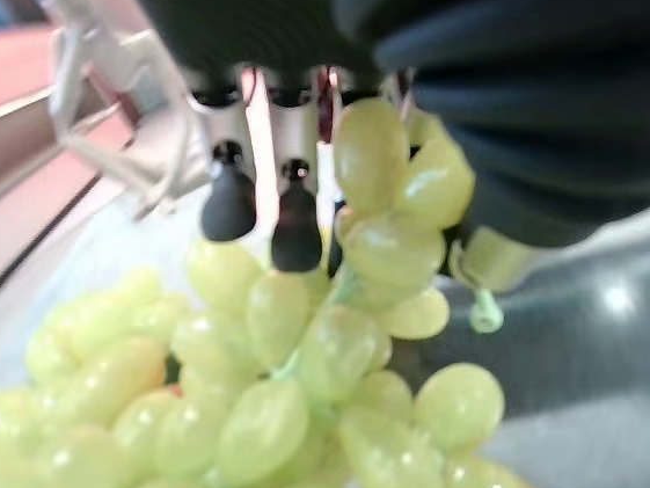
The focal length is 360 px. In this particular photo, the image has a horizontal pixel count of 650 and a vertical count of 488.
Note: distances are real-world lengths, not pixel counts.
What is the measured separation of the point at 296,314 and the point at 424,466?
5.2 centimetres

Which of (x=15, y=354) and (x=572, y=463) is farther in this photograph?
(x=15, y=354)

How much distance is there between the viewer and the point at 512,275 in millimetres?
93

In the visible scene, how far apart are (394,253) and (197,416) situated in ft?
0.226

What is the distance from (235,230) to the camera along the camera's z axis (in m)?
0.101

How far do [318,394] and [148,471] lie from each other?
4.9cm

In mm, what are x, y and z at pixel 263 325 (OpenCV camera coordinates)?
(-18, 24, 107)

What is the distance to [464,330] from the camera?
149mm

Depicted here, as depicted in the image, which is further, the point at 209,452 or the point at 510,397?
the point at 510,397

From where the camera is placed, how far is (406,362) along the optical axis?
145 mm

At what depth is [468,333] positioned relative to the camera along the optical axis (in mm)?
148

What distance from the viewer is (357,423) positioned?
0.325 feet

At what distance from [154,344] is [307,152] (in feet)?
0.284

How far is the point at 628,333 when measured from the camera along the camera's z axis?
13.1 centimetres

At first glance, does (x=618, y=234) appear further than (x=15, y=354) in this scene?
No

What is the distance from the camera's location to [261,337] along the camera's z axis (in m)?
0.107

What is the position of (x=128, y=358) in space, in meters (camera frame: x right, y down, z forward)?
(-0.065, 0.038, 0.120)

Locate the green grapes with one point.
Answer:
[293, 407]
